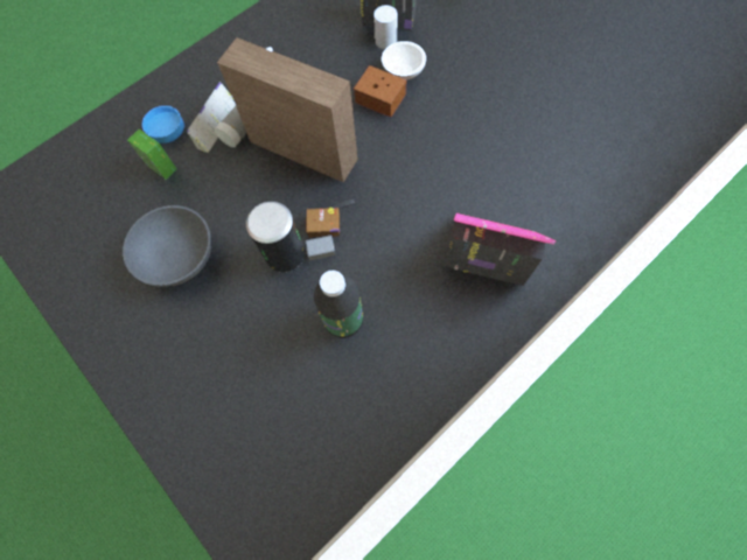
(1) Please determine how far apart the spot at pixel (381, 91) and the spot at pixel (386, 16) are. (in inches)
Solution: 6
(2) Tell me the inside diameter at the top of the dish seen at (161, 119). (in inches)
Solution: 3
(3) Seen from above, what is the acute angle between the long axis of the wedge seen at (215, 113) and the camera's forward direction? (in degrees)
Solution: 28
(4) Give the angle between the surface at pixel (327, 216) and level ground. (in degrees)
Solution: 0
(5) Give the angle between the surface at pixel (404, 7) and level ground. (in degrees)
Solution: 90
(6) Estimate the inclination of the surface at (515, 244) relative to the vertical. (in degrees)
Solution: 90
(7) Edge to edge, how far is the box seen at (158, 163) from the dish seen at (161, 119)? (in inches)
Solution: 1
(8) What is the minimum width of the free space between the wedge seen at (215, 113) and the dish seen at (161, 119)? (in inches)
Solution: 2
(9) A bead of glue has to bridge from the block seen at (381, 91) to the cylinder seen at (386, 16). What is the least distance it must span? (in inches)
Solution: 3
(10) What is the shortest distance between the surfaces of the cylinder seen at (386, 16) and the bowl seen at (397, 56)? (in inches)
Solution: 1
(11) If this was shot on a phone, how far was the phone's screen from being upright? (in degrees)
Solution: 69
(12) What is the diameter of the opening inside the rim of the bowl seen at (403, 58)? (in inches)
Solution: 3
